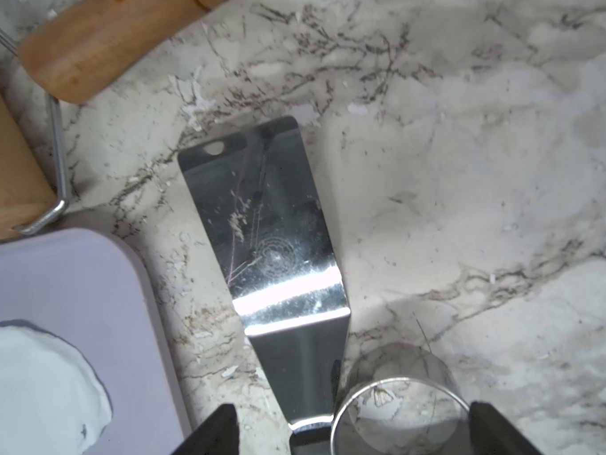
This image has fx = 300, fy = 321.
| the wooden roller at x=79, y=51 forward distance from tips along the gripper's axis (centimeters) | 9.4 |
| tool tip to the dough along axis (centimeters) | 6.7 |
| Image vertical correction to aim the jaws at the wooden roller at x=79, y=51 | up |
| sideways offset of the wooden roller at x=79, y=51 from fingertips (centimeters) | left 12.1 |
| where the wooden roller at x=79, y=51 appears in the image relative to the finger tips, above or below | above |
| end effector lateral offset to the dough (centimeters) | left 21.7 |
